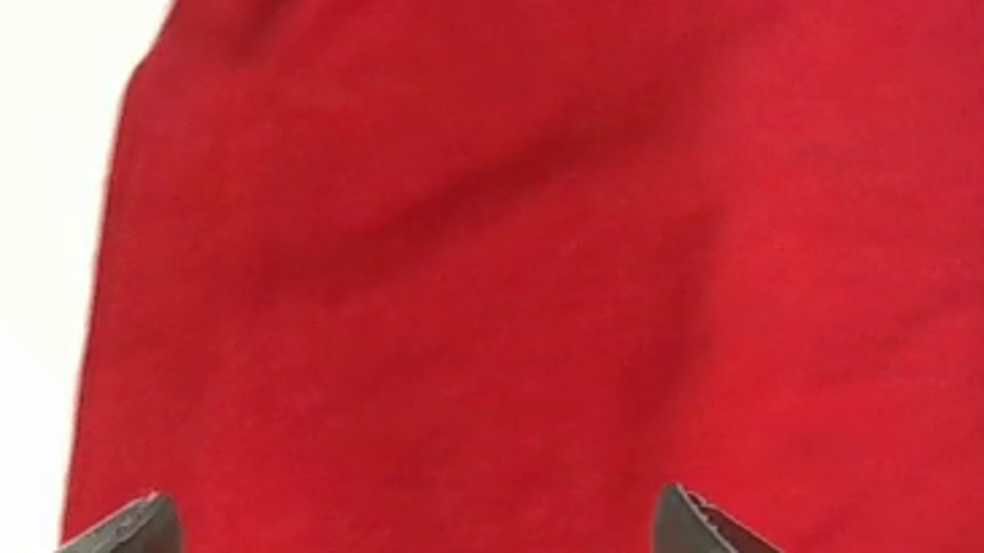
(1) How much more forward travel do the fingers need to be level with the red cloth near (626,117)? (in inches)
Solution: 7.4 inches.
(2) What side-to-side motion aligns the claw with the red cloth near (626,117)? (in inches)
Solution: Right: 2.5 inches.
